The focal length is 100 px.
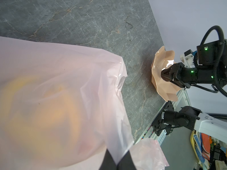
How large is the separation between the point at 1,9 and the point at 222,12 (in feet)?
2.48

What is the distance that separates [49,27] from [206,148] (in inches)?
41.02

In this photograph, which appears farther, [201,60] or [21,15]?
[201,60]

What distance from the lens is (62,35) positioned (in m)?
0.28

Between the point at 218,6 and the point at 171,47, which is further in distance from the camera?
the point at 171,47

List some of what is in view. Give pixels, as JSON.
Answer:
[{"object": "pale-pink plastic bag", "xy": [51, 82]}]

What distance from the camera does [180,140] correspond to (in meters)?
0.57

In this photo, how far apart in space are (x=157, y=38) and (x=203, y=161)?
808 millimetres

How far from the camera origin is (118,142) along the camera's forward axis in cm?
7.6

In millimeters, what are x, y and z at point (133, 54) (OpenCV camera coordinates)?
(88, -129, 421)

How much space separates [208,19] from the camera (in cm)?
43.5

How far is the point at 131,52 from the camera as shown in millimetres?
414

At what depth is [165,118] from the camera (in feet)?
1.50

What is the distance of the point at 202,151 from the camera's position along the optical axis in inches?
24.98

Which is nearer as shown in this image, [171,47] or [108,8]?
[108,8]

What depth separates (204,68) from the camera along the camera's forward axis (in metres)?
0.31

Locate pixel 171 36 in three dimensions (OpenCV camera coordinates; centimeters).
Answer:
(34.1, -26.9, 55.5)

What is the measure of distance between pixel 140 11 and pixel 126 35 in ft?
0.59
